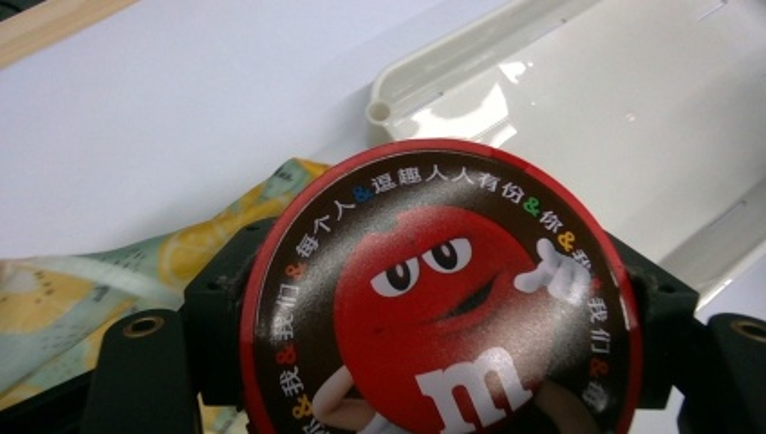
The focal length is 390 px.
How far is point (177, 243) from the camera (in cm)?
13.8
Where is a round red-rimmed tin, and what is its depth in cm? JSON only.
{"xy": [427, 199], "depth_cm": 7.2}
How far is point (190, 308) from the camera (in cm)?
6.9
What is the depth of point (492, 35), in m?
0.27
